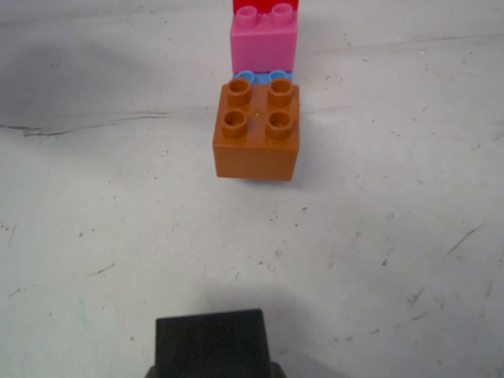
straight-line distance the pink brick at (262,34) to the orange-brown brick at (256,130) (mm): 57
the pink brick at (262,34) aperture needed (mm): 31
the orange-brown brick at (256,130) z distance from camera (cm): 10.4
